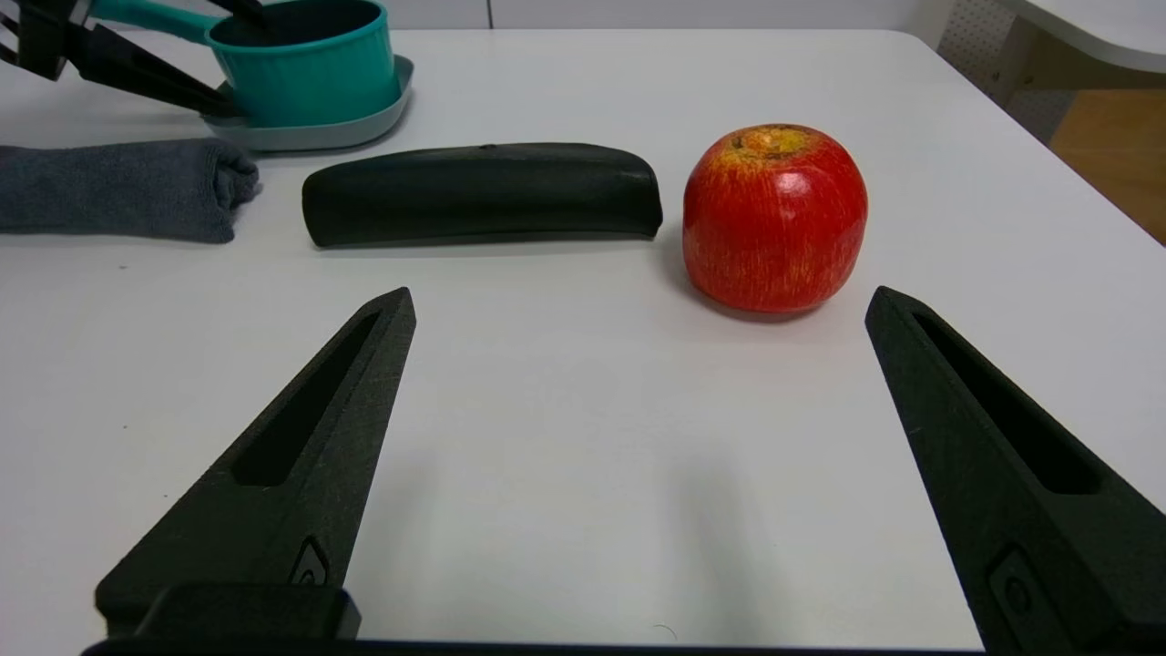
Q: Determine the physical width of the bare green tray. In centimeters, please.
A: I can't tell, because I don't see any bare green tray.
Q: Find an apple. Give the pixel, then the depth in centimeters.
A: (774, 219), 23.0 cm
